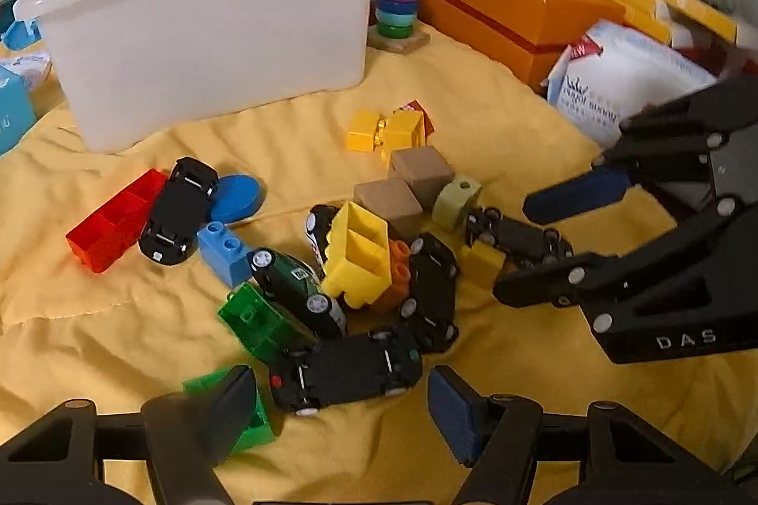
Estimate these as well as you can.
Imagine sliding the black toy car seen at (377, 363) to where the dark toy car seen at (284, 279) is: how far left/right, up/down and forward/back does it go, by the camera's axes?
4.0 centimeters to the left, 3.4 centimeters up and 1.6 centimeters forward
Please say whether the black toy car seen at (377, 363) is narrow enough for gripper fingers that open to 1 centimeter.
no
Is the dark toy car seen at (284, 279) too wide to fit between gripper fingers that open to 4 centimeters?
no
